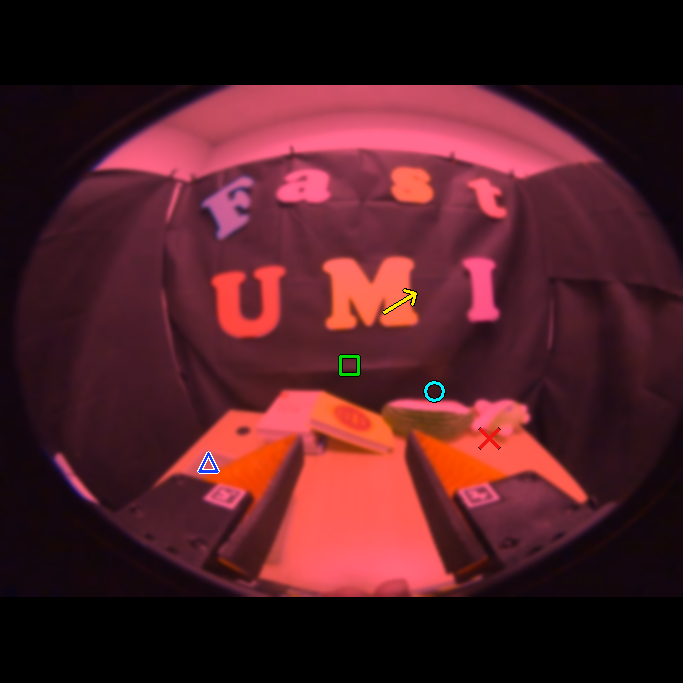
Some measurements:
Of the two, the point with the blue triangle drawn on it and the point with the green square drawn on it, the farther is the point with the green square drawn on it.
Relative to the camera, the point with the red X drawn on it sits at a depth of 54.9 cm.
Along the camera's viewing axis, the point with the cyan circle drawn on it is 86.3 cm out.
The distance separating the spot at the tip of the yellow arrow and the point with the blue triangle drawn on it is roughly 87.9 cm.
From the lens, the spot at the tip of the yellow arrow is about 79.8 cm away.
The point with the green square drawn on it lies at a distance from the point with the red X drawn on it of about 59.6 cm.
